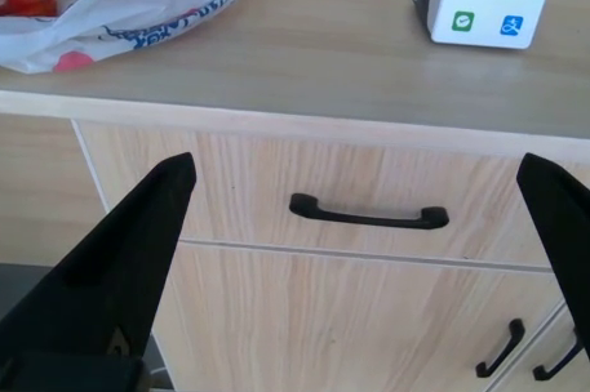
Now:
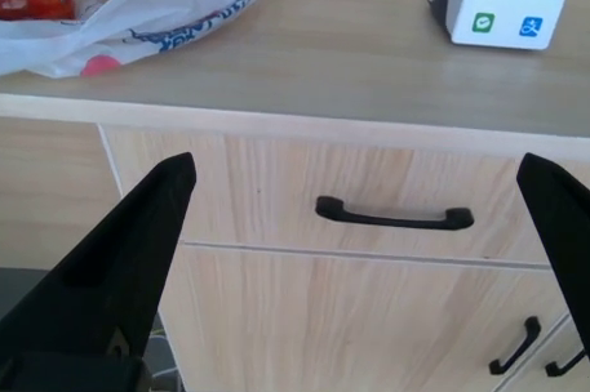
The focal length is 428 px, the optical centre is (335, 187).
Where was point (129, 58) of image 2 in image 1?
[103, 55]
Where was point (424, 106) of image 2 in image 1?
[395, 104]
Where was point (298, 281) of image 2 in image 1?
[278, 279]
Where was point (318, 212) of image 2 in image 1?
[292, 209]
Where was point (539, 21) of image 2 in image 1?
[519, 20]
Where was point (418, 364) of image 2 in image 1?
[404, 365]
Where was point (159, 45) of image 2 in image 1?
[133, 42]
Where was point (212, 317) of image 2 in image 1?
[195, 314]
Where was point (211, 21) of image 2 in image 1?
[187, 19]
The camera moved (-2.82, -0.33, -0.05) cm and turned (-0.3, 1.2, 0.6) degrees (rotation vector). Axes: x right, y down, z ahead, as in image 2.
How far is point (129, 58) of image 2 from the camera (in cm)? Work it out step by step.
In image 1: (103, 55)
Lens distortion: small
Without the rotation = (103, 55) rotated by (0.3, -1.2, -0.6) degrees = (89, 53)
Shift in x = 89 - 129 = -40 px
Pixels from centre = 89 - 335 = -246 px
Depth = (focal length * move right - pixels from centre * move ahead) / shift = (428 * (-2.82) - (-246) * (-0.05)) / (-40) = (-1206.96 - 12.3) / (-40) = -1219.26 / (-40) = 30.5 cm
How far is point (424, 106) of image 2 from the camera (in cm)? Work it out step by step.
In image 1: (395, 104)
Lens distortion: small
Without the rotation = (395, 104) rotated by (0.3, -1.2, -0.6) degrees = (385, 101)
Shift in x = 385 - 424 = -39 px
Pixels from centre = 385 - 335 = 50 px
Depth = (focal length * move right - pixels from centre * move ahead) / shift = (428 * (-2.82) - 50 * (-0.05)) / (-39) = (-1206.96 - (-2.5)) / (-39) = -1204.46 / (-39) = 30.9 cm
